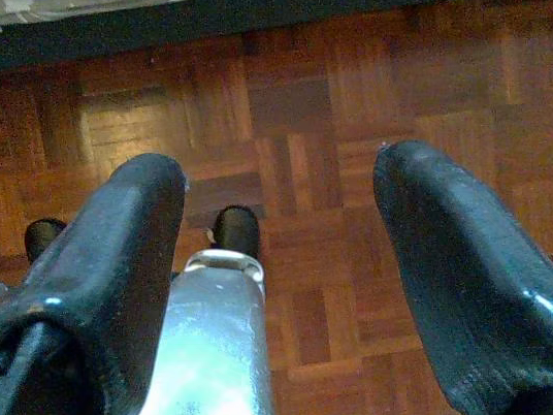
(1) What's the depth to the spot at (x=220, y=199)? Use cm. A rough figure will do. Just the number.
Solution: 67
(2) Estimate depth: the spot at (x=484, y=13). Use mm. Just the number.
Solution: 661
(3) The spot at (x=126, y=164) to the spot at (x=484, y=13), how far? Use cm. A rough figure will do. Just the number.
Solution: 74
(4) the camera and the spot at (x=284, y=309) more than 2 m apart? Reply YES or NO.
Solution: NO
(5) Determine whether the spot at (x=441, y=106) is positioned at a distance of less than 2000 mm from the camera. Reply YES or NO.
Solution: YES
